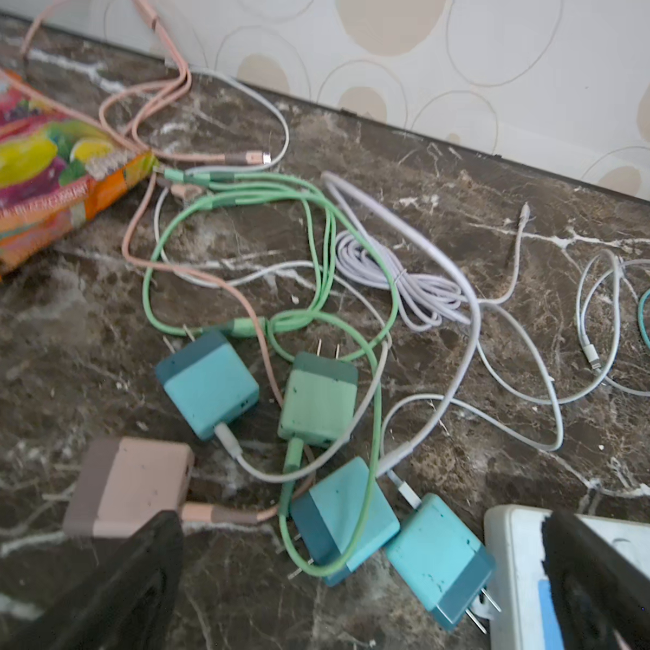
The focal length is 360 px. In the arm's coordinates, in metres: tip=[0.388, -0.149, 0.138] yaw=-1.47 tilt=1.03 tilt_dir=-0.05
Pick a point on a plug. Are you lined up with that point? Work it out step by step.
Plug: at (439, 556)
Spot straight below the gripper: (307, 548)
Gap right in the image ≈ 0.067 m
Gap up in the image ≈ -0.004 m
Image right, in the arm's axes = (cos(yaw), sin(yaw)) = (cos(-1.47), sin(-1.47)) = (0.101, -0.995)
Image up, in the arm's axes = (-sin(yaw), cos(yaw)) = (0.995, 0.101)
Move = gap right * image right + gap up * image up = 0.067 * (0.101, -0.995) + (-0.004) * (0.995, 0.101) = (0.003, -0.067) m
Goal = tip + move = (0.388, -0.149) + (0.003, -0.067) = (0.391, -0.216) m
Distance to move = sqrt(0.003^2 + (-0.067)^2) = 0.067 m
Lined up (within 0.02 m)? 0.067 >= 0.02, so no
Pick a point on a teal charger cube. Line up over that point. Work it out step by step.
Teal charger cube: at (208, 382)
Spot straight below the gripper: (307, 548)
Gap right in the image ≈ -0.061 m
Gap up in the image ≈ 0.075 m
Image right, in the arm's axes = (cos(yaw), sin(yaw)) = (cos(-1.47), sin(-1.47)) = (0.101, -0.995)
Image up, in the arm's axes = (-sin(yaw), cos(yaw)) = (0.995, 0.101)
Move = gap right * image right + gap up * image up = -0.061 * (0.101, -0.995) + 0.075 * (0.995, 0.101) = (0.068, 0.068) m
Goal = tip + move = (0.388, -0.149) + (0.068, 0.068) = (0.456, -0.081) m
Distance to move = sqrt(0.068^2 + 0.068^2) = 0.096 m
Already lined up (within 0.02 m)? 0.096 >= 0.02, so no
